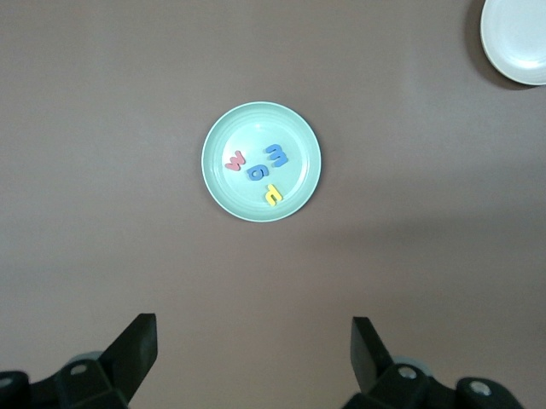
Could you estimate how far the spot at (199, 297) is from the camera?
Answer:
608 mm from the camera.
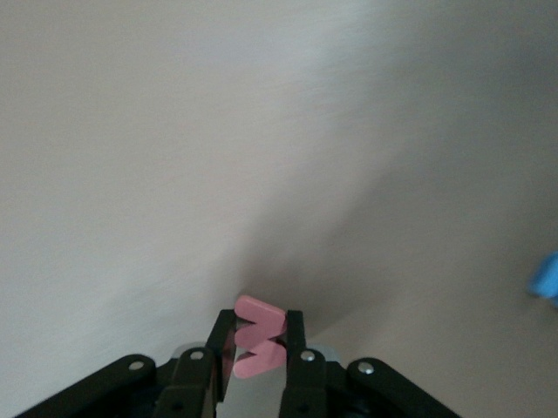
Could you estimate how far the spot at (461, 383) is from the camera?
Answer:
163 mm from the camera.
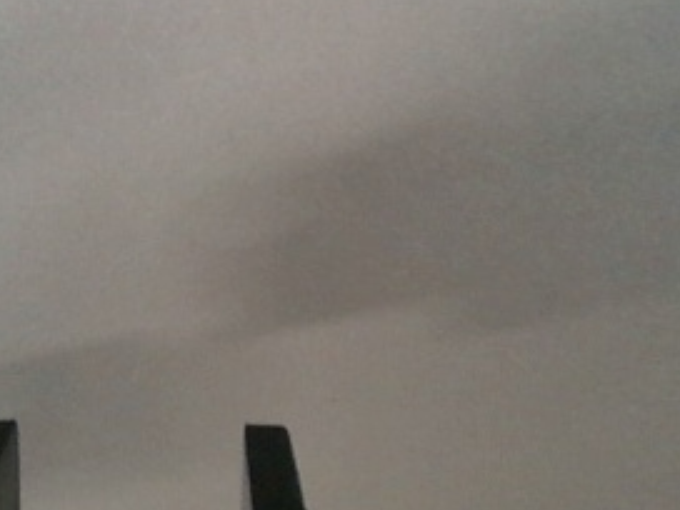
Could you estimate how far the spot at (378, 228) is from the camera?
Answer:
213 mm from the camera.
